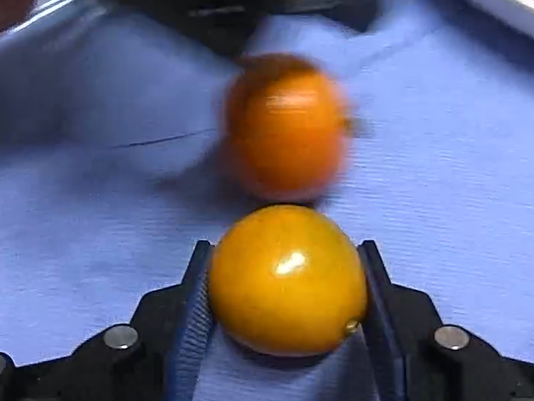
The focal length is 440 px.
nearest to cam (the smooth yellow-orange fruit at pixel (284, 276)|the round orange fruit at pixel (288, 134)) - The smooth yellow-orange fruit
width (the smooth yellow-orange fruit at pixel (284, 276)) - 3.8 cm
